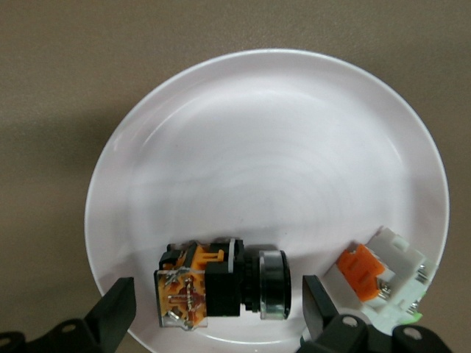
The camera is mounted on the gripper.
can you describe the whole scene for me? a round white plate sits on a plain brownish surface, with two small electrical-looking parts near its lower edge. one is black and orange with a silver ring on its end, and the other is whitish with an orange section and a bit of green. black gripper fingers poke in from the bottom of the view.
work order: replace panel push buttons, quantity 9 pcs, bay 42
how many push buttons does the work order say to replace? it says to replace 9 pcs.
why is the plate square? it isn't square, the plate is round.
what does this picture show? it shows two switch-like electrical parts on a white plate, with a gripper's black fingers at the bottom.
